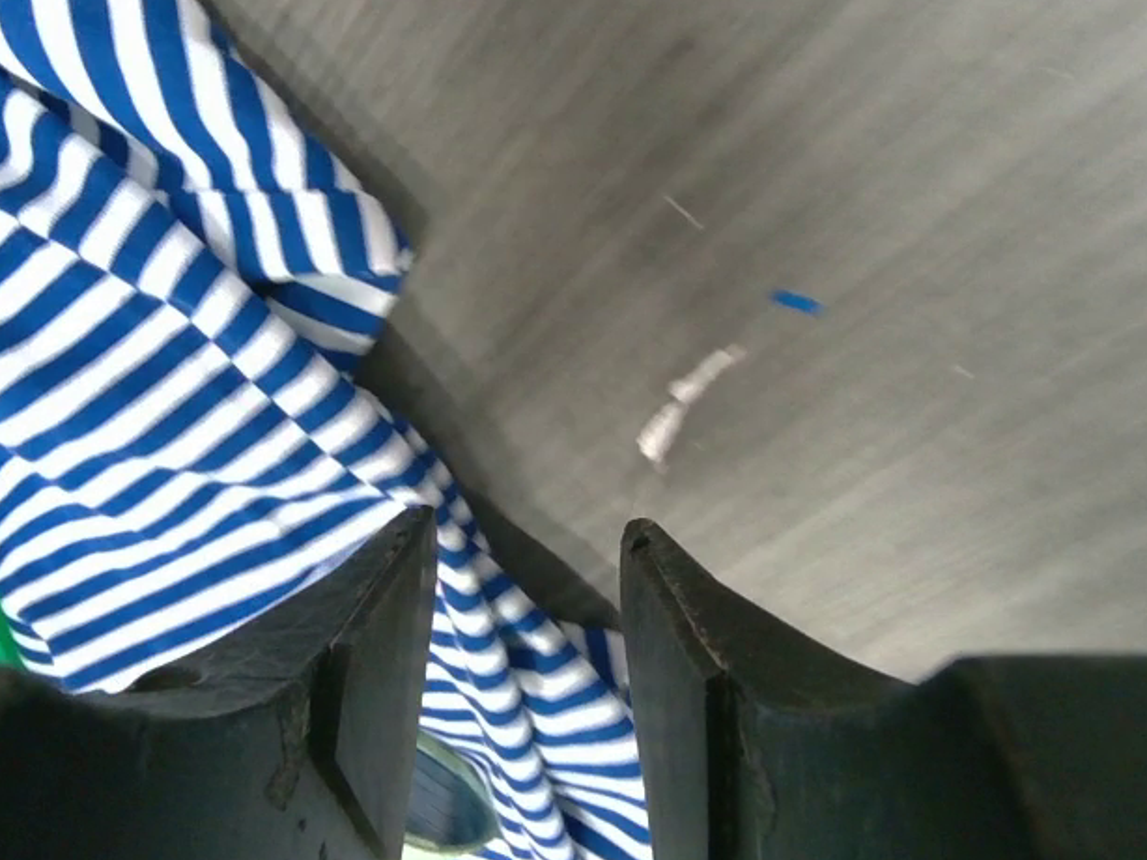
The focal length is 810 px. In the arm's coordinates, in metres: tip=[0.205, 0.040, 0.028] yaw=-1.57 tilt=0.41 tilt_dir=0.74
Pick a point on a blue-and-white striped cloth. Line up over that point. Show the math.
Blue-and-white striped cloth: pixel (81, 264)
Going straight down, the gripper lands at: (550, 482)
Error right in the picture ≈ -0.076 m
Error up in the picture ≈ 0.047 m
Picture right, in the arm's axes = (cos(yaw), sin(yaw)) = (cos(-1.57), sin(-1.57)) = (0.001, -1.000)
Picture up, in the arm's axes = (-sin(yaw), cos(yaw)) = (1.000, 0.001)
Move = error right * picture right + error up * picture up = -0.076 * (0.001, -1.000) + 0.047 * (1.000, 0.001) = (0.047, 0.076) m
Target = tip + move = (0.205, 0.040) + (0.047, 0.076) = (0.252, 0.116) m
Distance to move = sqrt(0.047^2 + 0.076^2) = 0.089 m
Lined up to begin with (within 0.02 m)? 0.089 >= 0.02, so no
